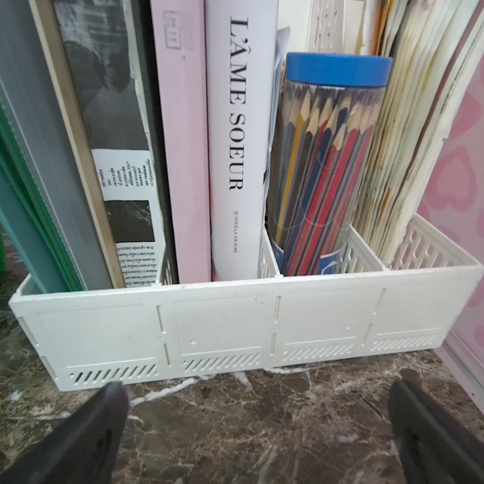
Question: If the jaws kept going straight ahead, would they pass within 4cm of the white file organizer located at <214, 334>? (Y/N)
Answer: N

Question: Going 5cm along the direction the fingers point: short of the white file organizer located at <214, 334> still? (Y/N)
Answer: Y

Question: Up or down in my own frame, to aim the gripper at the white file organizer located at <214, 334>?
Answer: down

